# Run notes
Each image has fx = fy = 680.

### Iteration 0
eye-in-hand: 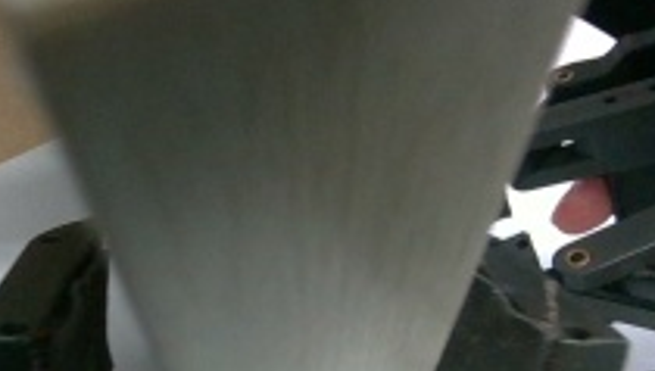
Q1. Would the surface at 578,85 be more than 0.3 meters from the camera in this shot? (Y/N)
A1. N.

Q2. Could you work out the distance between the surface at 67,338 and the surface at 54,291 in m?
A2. Approximately 0.006 meters.


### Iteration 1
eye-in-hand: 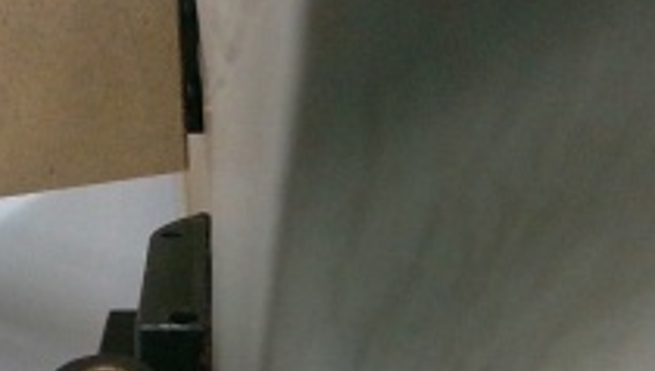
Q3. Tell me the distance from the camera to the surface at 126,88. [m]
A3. Approximately 0.160 meters.

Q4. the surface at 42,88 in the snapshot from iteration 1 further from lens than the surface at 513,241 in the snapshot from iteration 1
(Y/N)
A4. Y.

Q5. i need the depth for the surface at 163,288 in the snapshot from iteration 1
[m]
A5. Approximately 0.092 meters.

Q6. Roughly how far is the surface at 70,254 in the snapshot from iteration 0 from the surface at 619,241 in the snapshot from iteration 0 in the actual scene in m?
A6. Approximately 0.120 meters.

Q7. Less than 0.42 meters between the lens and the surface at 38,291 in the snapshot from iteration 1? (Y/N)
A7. Y.

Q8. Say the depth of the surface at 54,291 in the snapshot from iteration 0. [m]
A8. Approximately 0.076 meters.

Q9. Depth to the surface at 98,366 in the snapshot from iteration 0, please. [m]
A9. Approximately 0.083 meters.

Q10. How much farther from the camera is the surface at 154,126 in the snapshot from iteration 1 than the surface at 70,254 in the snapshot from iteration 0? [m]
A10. 0.078 meters.

